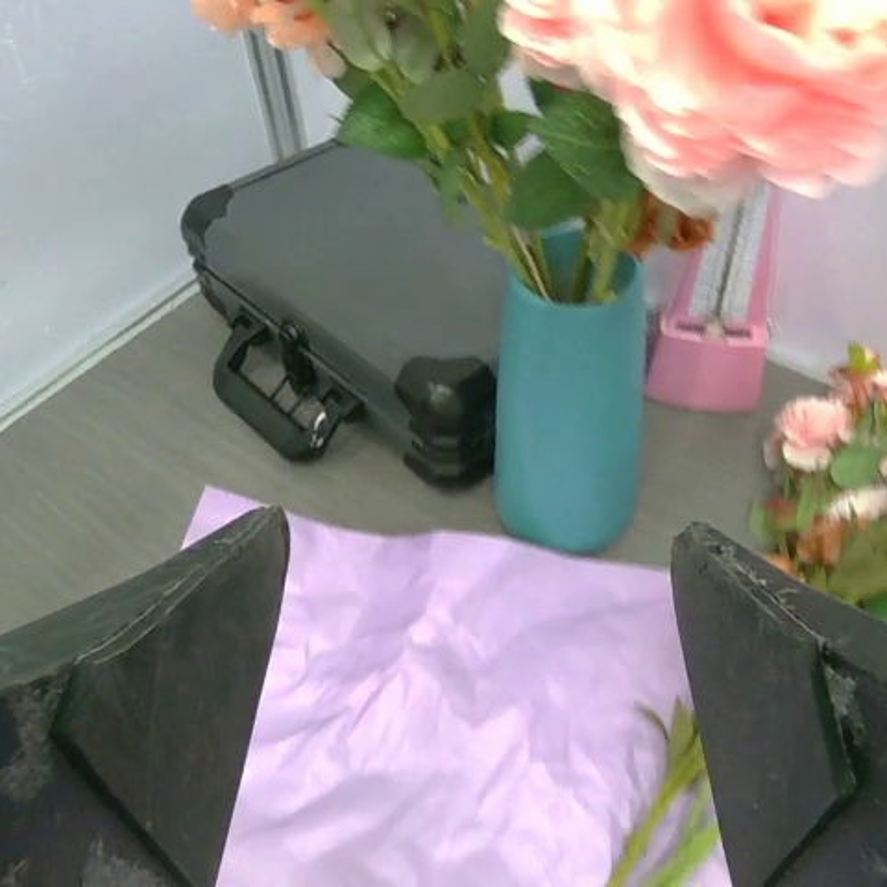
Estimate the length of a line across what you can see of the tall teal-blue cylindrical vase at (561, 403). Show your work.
Actual span: about 8.6 cm
Edge pixels: (498, 401), (642, 406)
Span in the image = sqrt((642 - 498)^2 + (406 - 401)^2) = 144 px
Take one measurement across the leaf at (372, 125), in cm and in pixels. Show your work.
Actual span: about 2.9 cm
Edge pixels: (352, 105), (404, 157)
Span in the image = sqrt((404 - 352)^2 + (157 - 105)^2) = 74 px
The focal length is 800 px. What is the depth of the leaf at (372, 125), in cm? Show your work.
Distance = focal length * actual span / span in the image = 800 * 2.9 / 74 = 31.4 cm
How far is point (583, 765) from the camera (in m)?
0.457
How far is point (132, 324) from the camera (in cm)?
74.8
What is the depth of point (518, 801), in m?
0.447
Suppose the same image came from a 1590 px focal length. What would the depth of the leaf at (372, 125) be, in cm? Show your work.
Distance = focal length * actual span / span in the image = 1590 * 2.9 / 74 = 62.3 cm
